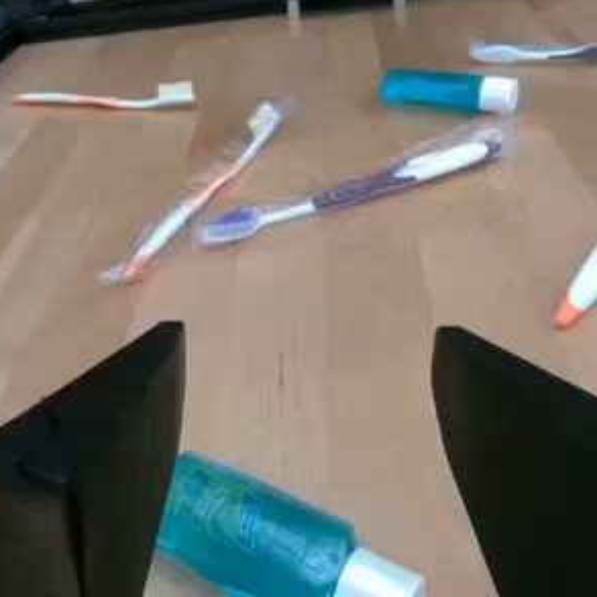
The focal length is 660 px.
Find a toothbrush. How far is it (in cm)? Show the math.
Position in the image: (243, 221)
Edge pixels: (201, 236), (500, 143)
Apparent size = sqrt((500 - 201)^2 + (236 - 143)^2) = 313 px
Real size: about 19.2 cm
Distance from the camera = focal length * real size / apparent size = 660 * 19.2 / 313 = 40.5 cm
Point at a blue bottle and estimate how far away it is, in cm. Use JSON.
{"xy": [243, 532], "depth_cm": 20.9}
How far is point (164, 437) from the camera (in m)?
0.089
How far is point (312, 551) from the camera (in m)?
0.197
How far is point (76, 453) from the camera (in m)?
0.063
